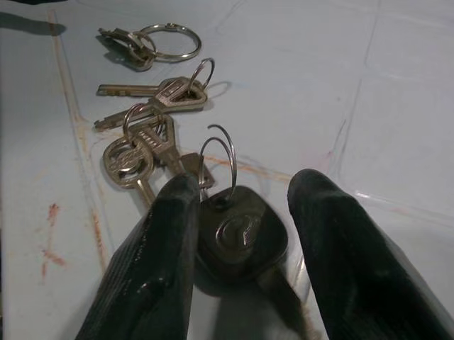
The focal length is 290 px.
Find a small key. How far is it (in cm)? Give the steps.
Pixel: (128, 163)
Edges: (119, 185), (151, 153)
Apparent span = √((151 - 119)² + (185 - 153)²) = 45 px
Physical span ≈ 1.9 cm
Distance = focal length × physical span / apparent span = 290 × 1.9 / 45 = 12.2 cm
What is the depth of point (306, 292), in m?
0.102
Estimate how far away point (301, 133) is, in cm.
14.9
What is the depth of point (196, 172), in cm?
12.5
